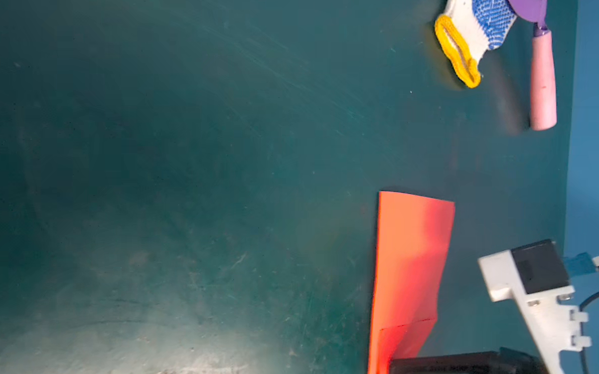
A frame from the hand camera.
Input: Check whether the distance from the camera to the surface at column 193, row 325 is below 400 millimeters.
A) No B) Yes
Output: B)
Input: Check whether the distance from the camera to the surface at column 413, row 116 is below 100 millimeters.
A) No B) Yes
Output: A)
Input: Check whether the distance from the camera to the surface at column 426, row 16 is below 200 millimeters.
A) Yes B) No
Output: B)
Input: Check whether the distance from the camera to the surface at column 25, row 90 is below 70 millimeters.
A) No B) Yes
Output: A)
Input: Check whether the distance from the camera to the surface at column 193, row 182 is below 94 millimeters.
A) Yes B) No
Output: B)
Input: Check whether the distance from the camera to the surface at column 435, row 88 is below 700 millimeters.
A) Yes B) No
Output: A)
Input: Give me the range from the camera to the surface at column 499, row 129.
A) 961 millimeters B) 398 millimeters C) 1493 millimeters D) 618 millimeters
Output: B)
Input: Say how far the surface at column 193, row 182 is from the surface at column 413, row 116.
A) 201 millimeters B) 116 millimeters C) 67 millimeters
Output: A)
